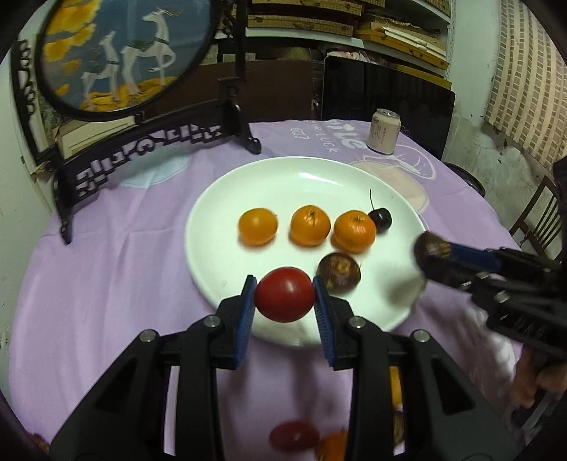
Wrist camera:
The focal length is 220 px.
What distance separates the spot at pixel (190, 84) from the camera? 78 centimetres
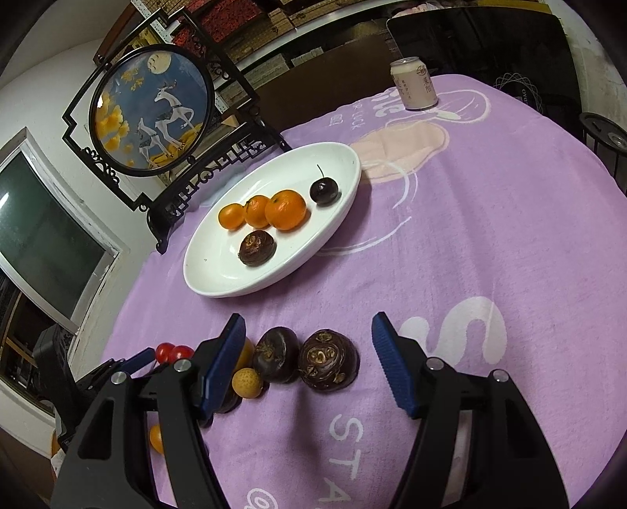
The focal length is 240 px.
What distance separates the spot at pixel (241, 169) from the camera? 53 centimetres
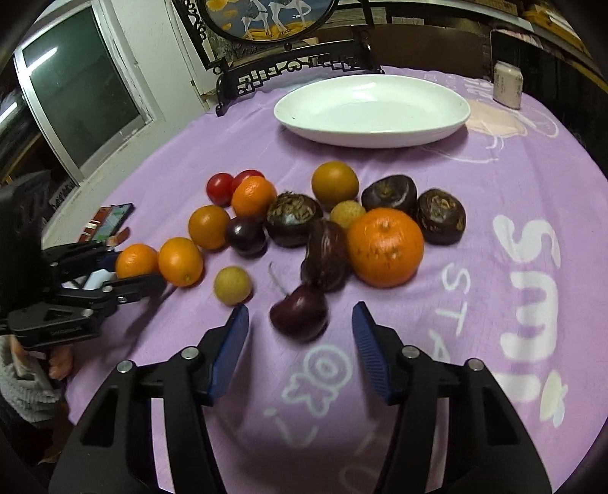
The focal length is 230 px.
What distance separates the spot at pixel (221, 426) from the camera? 10 centimetres
